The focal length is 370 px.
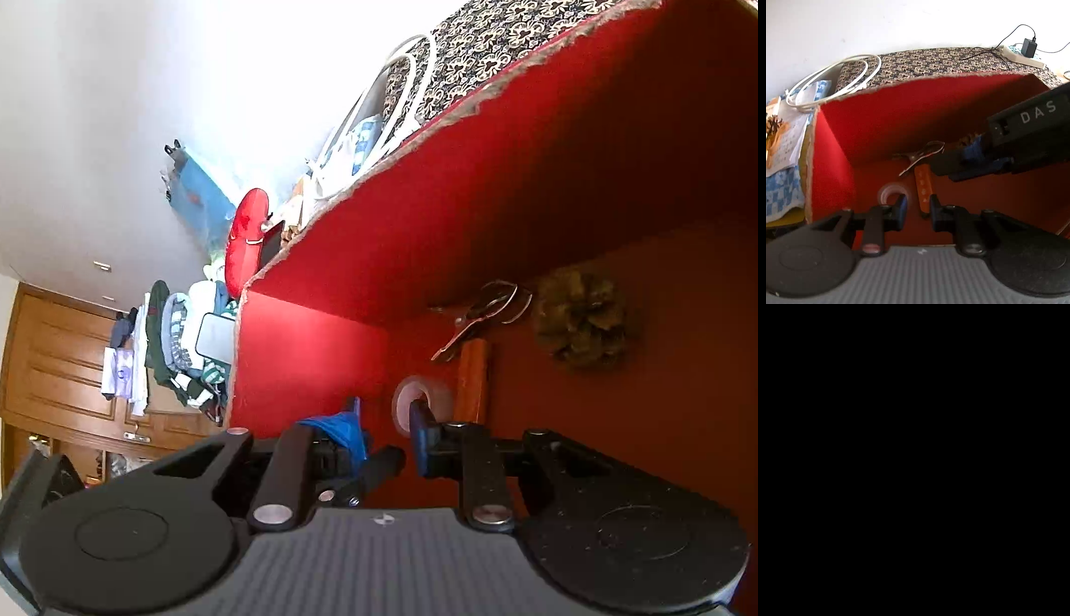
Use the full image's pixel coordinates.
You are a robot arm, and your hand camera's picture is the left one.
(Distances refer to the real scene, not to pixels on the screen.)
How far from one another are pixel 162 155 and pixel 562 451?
34.05 inches

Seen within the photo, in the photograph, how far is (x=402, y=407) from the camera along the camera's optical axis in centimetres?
24.6

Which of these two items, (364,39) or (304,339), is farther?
(364,39)

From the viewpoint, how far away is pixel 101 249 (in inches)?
43.71

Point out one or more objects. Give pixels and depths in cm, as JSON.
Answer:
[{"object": "pinecone", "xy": [581, 322], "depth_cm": 14.2}]

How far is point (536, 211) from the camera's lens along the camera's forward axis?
146mm

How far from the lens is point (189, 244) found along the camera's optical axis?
1.039 meters

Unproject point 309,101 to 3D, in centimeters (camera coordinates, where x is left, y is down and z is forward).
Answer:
(11.7, -34.5, 54.6)

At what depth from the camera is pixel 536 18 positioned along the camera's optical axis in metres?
0.246

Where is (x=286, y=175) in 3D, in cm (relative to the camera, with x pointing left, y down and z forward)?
(19.4, -27.8, 73.3)

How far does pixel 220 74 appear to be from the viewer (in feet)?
1.588

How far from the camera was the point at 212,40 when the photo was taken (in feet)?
1.374

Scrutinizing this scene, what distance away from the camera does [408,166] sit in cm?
13.0

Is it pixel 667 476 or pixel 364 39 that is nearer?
pixel 667 476

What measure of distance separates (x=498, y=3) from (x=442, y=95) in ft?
0.479

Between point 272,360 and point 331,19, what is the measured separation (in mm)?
461

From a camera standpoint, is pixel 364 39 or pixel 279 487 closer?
pixel 279 487

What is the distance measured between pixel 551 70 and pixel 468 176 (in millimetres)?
55
